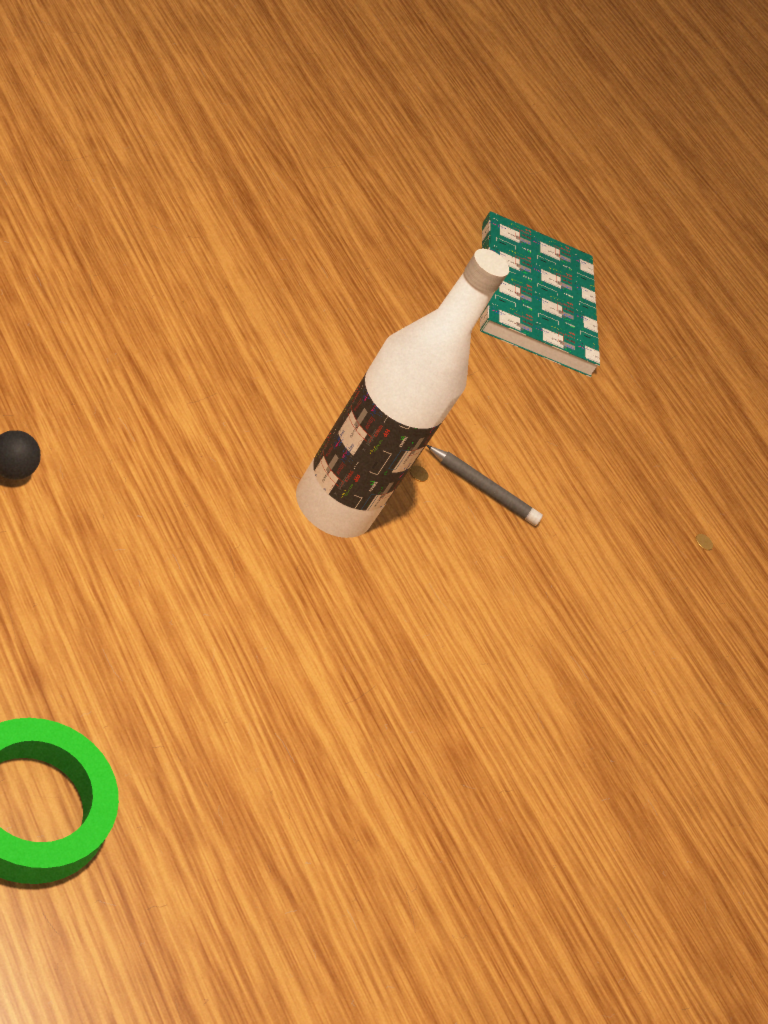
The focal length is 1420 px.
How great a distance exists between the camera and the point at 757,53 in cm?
242.2

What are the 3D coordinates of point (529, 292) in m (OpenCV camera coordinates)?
(0.165, -0.249, 1.613)

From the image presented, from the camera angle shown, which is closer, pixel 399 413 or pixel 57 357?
pixel 399 413

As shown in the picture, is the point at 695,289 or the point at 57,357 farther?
the point at 695,289

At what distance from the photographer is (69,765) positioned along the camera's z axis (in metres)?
0.995

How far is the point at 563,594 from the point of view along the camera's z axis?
4.424ft

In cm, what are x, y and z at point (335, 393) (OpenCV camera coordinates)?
(-4.7, -11.5, 138.8)

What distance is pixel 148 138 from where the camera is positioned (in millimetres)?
1517

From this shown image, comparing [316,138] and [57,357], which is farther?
[316,138]

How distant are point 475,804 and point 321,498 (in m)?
0.295

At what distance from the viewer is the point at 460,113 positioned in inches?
72.62

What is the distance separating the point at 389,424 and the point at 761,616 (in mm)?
513

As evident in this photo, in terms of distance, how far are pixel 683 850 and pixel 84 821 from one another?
52.3 centimetres

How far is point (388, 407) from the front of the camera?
1.157 m

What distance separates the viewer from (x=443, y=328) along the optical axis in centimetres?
112.0

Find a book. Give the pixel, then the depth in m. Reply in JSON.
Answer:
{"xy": [542, 296], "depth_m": 1.620}

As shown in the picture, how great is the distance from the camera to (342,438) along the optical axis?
1205 millimetres

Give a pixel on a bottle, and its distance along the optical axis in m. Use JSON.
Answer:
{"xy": [397, 407], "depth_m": 1.154}

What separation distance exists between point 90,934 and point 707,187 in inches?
57.61
